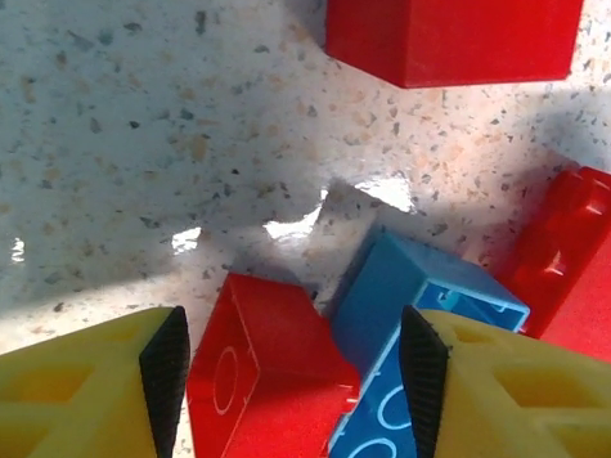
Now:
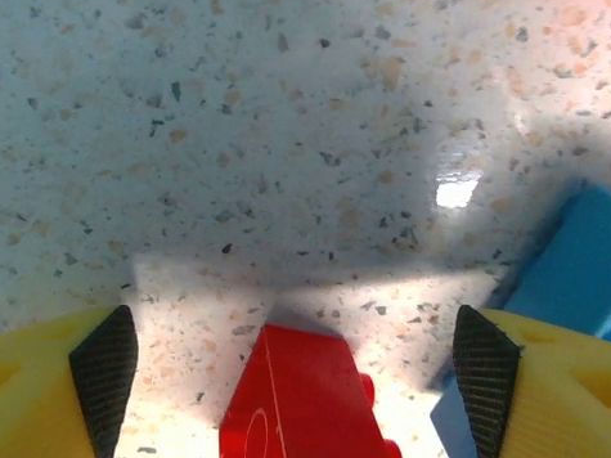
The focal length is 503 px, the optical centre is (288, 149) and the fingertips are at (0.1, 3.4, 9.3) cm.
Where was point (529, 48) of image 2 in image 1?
[319, 122]
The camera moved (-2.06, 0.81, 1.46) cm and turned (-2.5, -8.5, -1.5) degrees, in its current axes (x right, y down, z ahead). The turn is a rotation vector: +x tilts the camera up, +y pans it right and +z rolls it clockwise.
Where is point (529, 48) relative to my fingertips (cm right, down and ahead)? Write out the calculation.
Same point in image 1: (319, 122)
Lens distortion: small
Without the rotation = (319, 122) rotated by (2.5, 8.5, 1.5) degrees = (396, 101)
Parallax in x = 396 - 529 = -133 px
Pixels from centre = 396 - 288 = 108 px
Depth = (focal length * move right - pixels from centre * move ahead) / parallax = (503 * (-2.06) - 108 * 1.46) / (-133) = (-1036.18 - 157.68) / (-133) = -1193.86 / (-133) = 9.0 cm
Right of the camera = (x - centre x) * depth / focal length = (529 - 288) * 9.0 / 503 = 4.3 cm
Down from the camera = (y - centre y) * depth / focal length = (48 - 149) * 9.0 / 503 = -1.8 cm
Offset = (right, down, depth) - fingertips = (4.3, -1.8, 9.0) - (0.1, 3.4, 9.3) = (4.2, -5.2, -0.3) cm
Between the fingers? no
